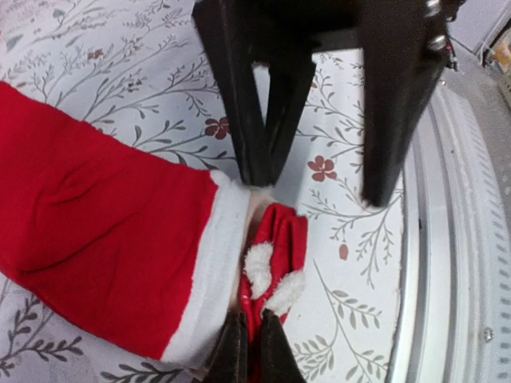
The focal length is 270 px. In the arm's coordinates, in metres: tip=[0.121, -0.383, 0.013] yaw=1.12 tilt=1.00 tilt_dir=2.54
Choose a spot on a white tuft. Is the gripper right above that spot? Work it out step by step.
White tuft: pixel (258, 269)
Going straight down, the gripper lands at: (254, 325)
Error right in the picture ≈ -0.001 m
Error up in the picture ≈ 0.020 m
Picture right, in the arm's axes = (cos(yaw), sin(yaw)) = (cos(1.12), sin(1.12)) = (0.436, 0.900)
Picture up, in the arm's axes = (-sin(yaw), cos(yaw)) = (-0.900, 0.436)
Move = error right × picture right + error up × picture up = -0.001 × (0.436, 0.900) + 0.020 × (-0.900, 0.436) = (-0.018, 0.008) m
Goal = tip + move = (0.121, -0.383) + (-0.018, 0.008) = (0.103, -0.375) m
Length of the move = √((-0.018)² + 0.008²) = 0.01970 m
Lined up (within 0.02 m)? 0.01970 < 0.02, so yes
